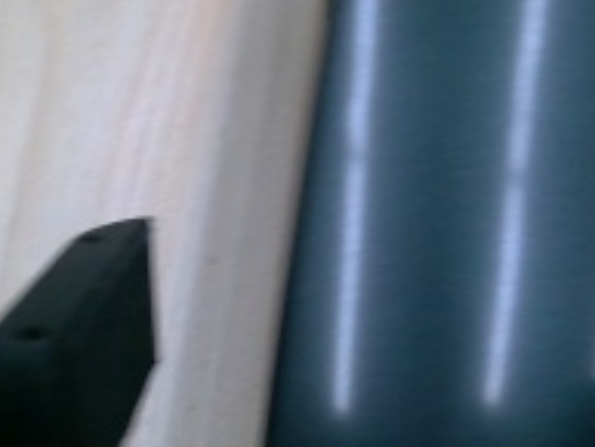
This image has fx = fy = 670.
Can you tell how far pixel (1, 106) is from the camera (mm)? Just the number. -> 173
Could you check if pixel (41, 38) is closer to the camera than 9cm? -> no
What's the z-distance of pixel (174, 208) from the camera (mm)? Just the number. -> 159
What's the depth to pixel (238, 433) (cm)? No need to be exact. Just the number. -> 14
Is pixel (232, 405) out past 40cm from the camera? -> no
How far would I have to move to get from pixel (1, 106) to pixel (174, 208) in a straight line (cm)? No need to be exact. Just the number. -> 5
